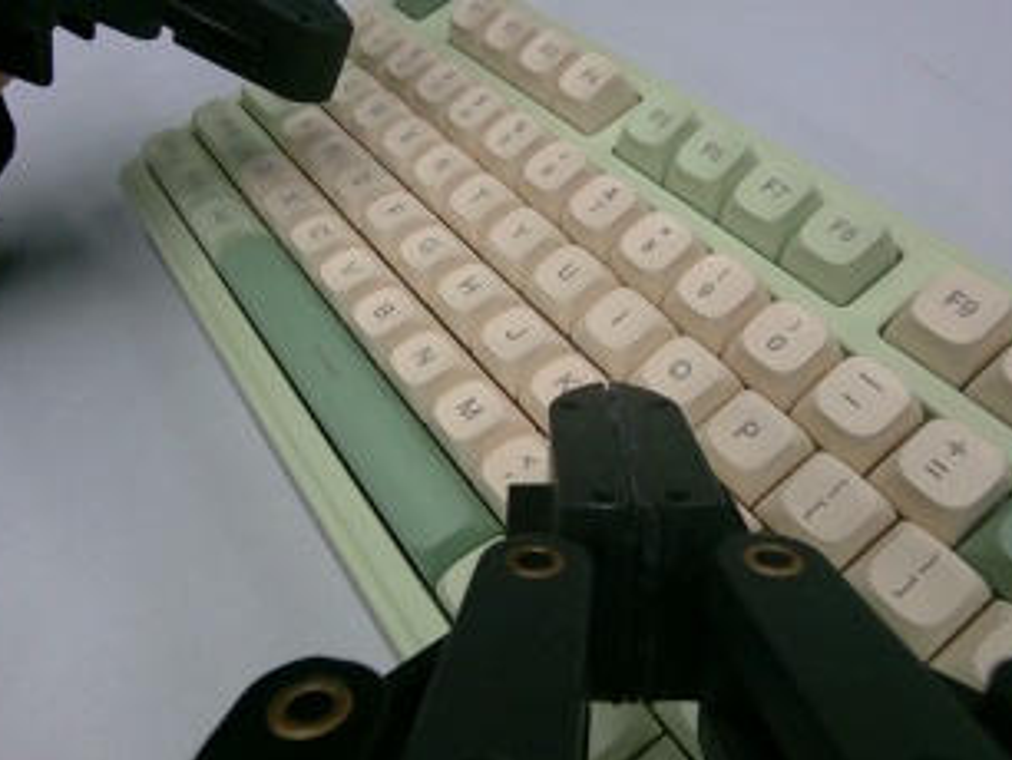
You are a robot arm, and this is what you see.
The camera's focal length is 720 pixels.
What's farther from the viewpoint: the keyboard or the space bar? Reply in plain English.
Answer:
In this photo, of the keyboard and the space bar, the more distant one is the keyboard.
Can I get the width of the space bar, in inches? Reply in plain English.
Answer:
The true width of the space bar is 0.7 inches.
